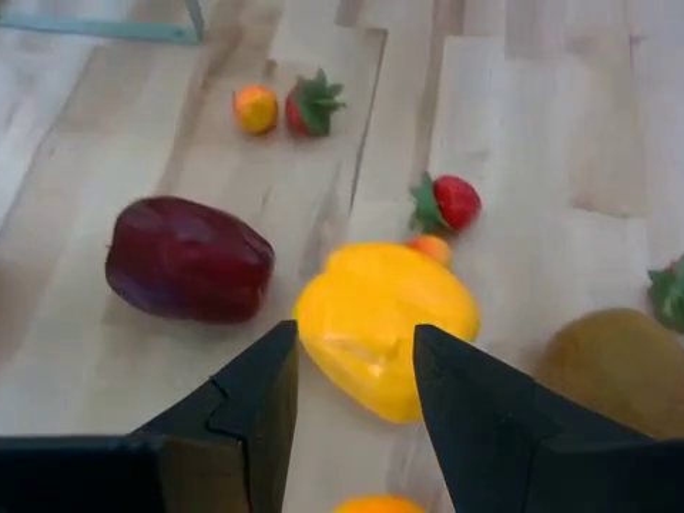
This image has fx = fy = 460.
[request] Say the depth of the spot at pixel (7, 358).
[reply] Roughly 25.2 centimeters.
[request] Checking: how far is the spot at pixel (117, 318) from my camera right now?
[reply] Estimated at 26.1 centimeters.
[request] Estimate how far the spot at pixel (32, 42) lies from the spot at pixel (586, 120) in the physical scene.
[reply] My estimate is 43.2 centimeters.
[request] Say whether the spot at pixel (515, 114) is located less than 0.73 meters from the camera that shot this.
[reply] yes
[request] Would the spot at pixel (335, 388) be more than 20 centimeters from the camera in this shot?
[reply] yes
